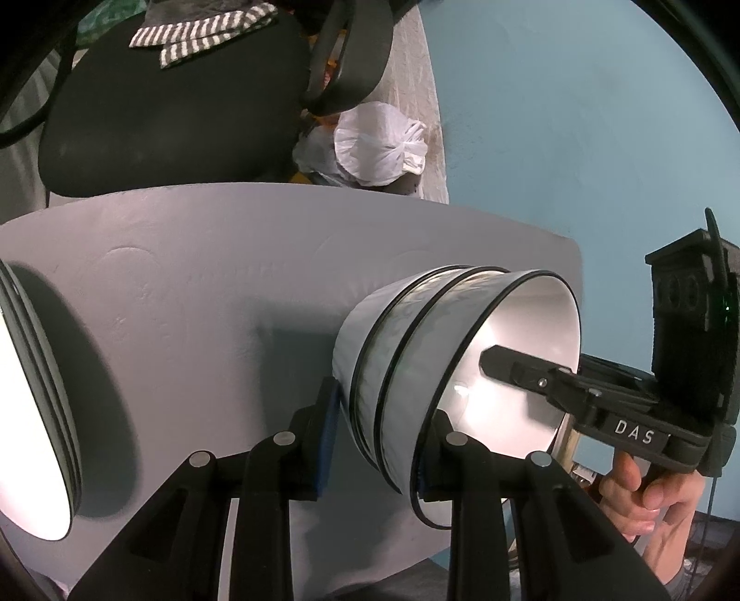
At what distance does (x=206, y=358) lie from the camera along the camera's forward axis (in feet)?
0.387

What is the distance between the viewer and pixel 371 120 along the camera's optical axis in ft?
1.553

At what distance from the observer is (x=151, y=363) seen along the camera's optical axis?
104mm

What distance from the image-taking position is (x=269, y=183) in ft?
0.403

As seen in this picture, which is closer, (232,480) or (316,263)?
(232,480)

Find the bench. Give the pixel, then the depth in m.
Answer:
(208, 277), 0.115 m

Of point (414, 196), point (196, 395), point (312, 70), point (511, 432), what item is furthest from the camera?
point (414, 196)

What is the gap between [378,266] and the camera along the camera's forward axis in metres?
0.157

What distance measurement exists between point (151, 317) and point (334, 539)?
0.200 metres

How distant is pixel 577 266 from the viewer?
0.972ft

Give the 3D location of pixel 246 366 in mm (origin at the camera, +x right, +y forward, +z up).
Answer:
(-59, 128, -27)

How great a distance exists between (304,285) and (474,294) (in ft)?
0.273

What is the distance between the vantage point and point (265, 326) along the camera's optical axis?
131 mm

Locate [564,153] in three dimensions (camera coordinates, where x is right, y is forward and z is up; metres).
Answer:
(0.283, 0.287, 0.225)

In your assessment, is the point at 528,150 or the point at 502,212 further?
the point at 502,212

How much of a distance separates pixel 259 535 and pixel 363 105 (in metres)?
0.623

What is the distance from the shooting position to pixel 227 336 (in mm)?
122
